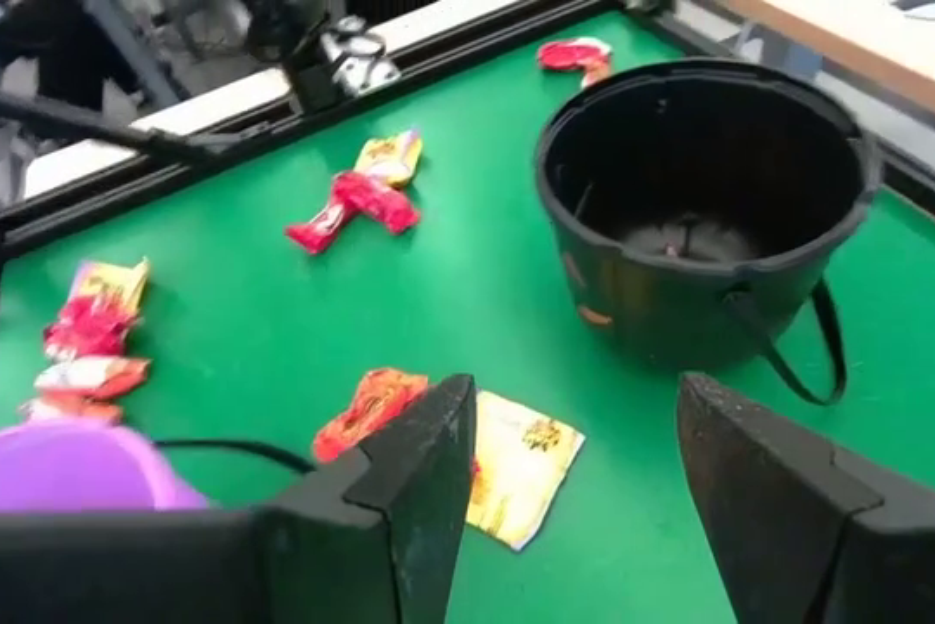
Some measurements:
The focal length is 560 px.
With the yellow candy as reference, answer right or left: where is the black bowl at (698, 191) in the image?
Answer: Right
If someone slid the yellow candy over to the black bowl at (698, 191), would it travel up or down in the frame?
Answer: Up
